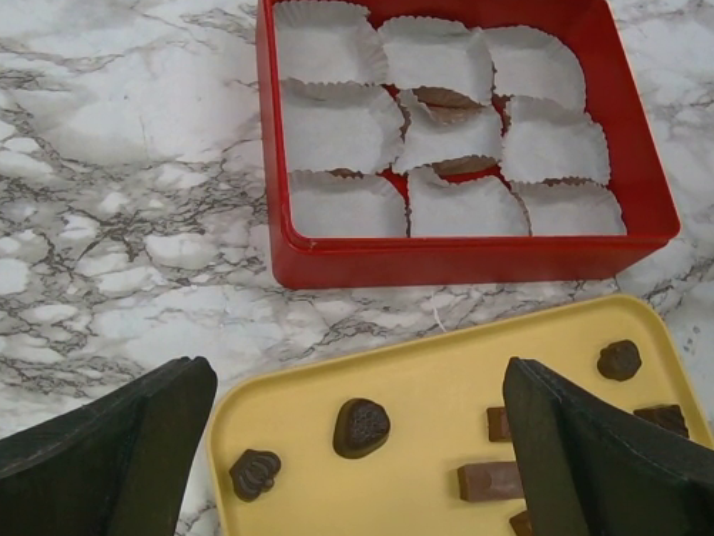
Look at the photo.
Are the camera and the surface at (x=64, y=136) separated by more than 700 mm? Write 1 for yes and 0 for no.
0
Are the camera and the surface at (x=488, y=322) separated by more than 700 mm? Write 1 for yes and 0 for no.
0
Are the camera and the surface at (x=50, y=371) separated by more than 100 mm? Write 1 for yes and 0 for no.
1
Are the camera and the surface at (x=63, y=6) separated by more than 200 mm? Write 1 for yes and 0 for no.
1
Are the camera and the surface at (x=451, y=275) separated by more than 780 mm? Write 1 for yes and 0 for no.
0
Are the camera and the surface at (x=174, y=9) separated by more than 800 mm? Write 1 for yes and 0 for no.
0
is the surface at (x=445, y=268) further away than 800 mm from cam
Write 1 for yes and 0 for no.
0
